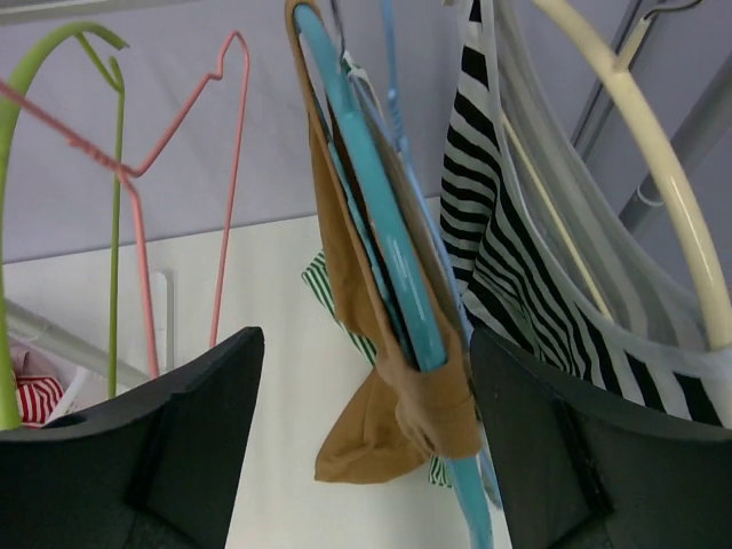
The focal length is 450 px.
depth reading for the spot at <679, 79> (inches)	17.5
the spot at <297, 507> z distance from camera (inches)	21.0
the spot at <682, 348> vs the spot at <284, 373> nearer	spot at <682, 348>
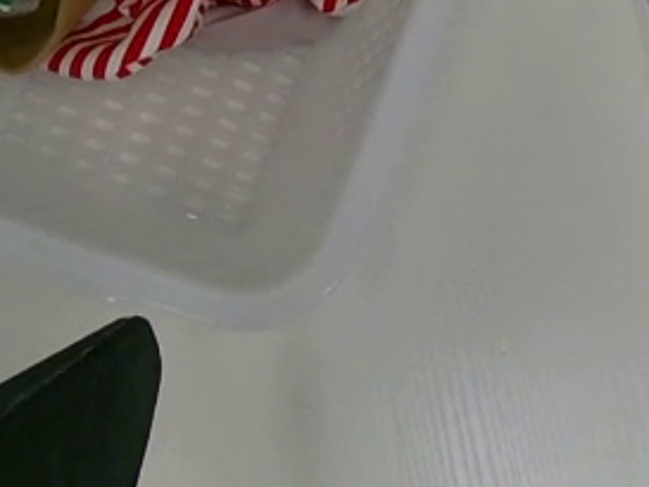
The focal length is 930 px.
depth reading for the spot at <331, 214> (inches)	11.9
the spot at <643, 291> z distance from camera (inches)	15.9
